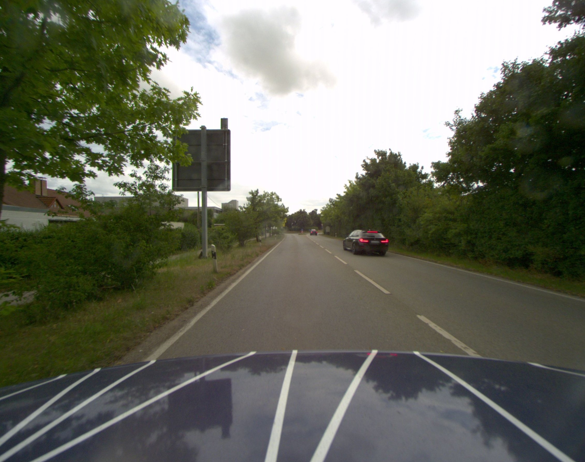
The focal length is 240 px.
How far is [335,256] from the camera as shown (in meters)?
12.9

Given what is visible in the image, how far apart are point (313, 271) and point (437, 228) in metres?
7.17

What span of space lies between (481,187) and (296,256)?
9406 millimetres

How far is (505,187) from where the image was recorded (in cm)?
871

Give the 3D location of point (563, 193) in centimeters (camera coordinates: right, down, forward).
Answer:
(793, -110, 679)

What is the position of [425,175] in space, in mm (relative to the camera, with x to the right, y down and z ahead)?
(11522, -4780, 20189)

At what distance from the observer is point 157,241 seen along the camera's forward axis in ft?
21.1

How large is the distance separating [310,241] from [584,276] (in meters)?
21.6

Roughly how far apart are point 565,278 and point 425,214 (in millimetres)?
7328

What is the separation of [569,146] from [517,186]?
2.47 meters

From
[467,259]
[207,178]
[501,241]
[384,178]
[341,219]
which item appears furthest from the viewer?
[341,219]

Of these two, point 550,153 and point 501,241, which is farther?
point 501,241

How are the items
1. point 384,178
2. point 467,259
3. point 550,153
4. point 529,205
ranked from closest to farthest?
point 550,153 → point 529,205 → point 467,259 → point 384,178

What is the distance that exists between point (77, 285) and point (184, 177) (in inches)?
376

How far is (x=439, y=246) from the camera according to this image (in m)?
12.9

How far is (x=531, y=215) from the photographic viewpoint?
770cm

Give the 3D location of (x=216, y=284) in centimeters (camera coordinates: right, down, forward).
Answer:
(-218, 155, 684)

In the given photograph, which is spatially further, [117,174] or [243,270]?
[243,270]

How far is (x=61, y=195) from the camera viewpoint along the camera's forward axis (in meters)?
5.20

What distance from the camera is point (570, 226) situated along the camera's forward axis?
665 centimetres

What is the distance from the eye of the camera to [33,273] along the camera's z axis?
12.6ft

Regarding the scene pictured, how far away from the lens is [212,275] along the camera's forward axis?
7.69 meters

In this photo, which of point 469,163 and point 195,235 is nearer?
point 469,163
